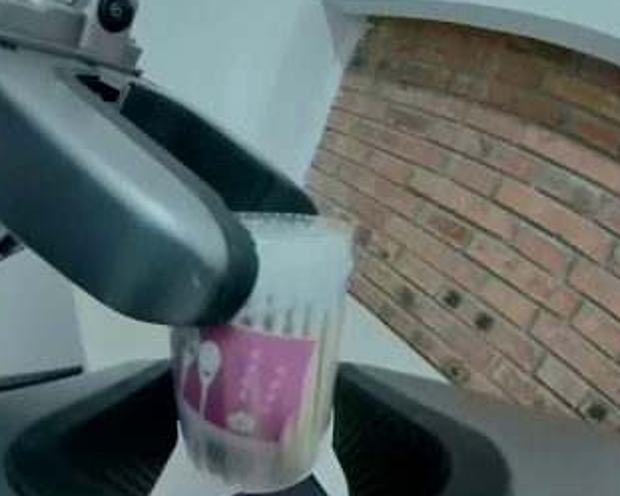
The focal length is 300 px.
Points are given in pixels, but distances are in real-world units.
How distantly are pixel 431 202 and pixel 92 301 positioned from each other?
0.679 metres

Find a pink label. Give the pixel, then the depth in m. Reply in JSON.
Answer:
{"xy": [260, 367], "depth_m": 0.067}

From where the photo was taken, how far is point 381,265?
2.389 feet

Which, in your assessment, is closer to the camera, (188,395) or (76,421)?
(76,421)

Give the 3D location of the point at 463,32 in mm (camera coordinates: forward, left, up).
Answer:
(543, -354, 457)

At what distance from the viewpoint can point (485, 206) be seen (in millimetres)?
569

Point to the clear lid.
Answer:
[298, 234]

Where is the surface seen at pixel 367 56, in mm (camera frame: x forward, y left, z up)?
(705, -166, 496)

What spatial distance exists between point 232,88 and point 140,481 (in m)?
0.841

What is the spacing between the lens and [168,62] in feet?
1.920

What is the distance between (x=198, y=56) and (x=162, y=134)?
69.2 centimetres

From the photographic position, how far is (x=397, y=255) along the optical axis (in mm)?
700

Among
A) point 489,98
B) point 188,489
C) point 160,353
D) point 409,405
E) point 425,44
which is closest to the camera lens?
point 409,405

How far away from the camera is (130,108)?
0.347 feet

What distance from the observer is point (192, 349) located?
6.9 centimetres

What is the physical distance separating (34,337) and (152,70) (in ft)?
2.514

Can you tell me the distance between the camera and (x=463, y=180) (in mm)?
593

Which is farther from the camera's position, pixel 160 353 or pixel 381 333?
pixel 381 333

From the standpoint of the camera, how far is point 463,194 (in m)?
0.595
